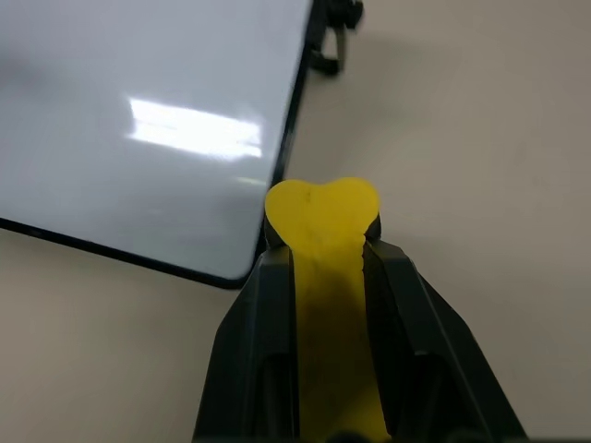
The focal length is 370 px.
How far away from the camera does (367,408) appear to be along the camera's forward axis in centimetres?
8.1

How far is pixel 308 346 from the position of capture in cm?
8.6

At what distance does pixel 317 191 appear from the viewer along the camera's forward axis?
4.09 inches

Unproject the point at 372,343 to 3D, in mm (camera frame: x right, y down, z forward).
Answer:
(19, 28, 83)

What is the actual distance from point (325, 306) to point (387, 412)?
0.027 metres

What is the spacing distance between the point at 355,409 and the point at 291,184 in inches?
2.35

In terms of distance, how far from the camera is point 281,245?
0.097 metres

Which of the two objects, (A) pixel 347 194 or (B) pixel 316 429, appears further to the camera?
(A) pixel 347 194

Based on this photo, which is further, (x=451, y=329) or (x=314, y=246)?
(x=314, y=246)

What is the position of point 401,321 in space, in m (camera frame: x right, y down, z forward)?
(0.020, 0.018, 0.064)

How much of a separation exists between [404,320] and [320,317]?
28mm

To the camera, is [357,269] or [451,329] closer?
[451,329]

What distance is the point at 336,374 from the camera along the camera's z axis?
0.085 meters

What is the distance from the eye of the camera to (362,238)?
0.097 metres

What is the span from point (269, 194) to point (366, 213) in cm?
2.8

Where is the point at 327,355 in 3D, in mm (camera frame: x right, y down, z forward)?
(9, 32, 86)

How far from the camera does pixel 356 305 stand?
90 millimetres

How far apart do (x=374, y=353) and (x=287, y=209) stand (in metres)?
0.043

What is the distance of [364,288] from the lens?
91mm

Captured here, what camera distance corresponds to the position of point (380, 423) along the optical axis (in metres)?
0.077

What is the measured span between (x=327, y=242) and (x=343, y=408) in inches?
1.55
